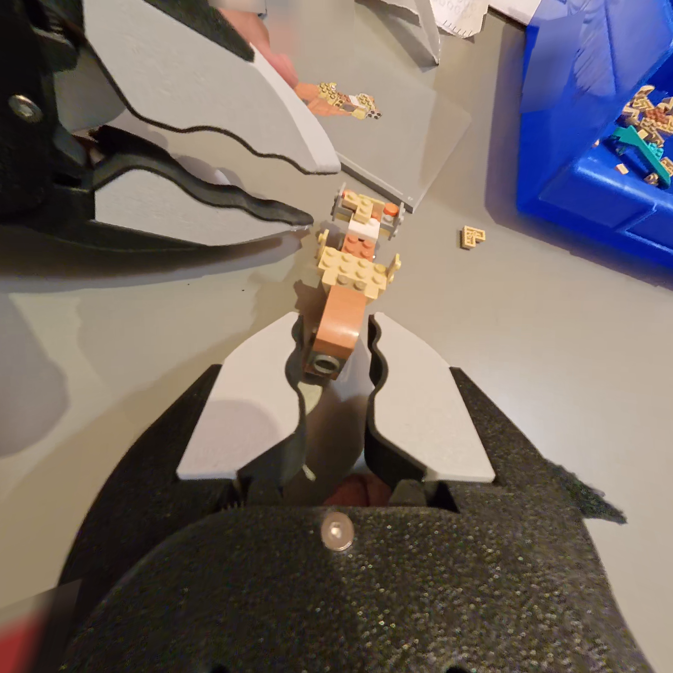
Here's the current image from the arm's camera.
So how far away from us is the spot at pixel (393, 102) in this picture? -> Approximately 22.6 cm
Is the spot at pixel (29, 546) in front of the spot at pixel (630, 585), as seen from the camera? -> Yes
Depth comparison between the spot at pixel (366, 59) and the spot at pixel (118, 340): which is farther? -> The spot at pixel (366, 59)
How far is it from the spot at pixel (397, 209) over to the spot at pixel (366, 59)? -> Approximately 18.2 cm
